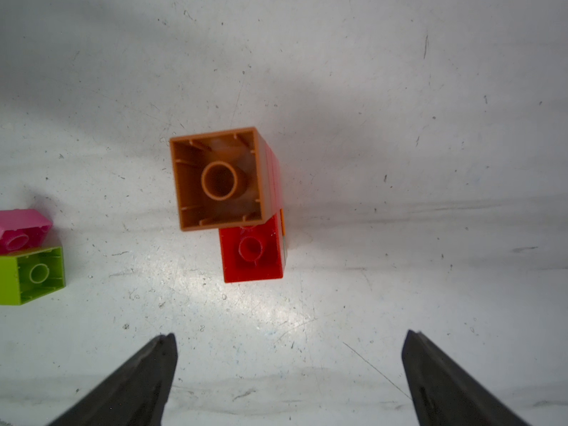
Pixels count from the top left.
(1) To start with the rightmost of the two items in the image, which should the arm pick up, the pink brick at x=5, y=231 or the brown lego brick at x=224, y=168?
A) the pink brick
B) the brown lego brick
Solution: B) the brown lego brick
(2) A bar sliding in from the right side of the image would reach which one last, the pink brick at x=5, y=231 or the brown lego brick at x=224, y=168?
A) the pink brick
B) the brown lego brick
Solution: A) the pink brick
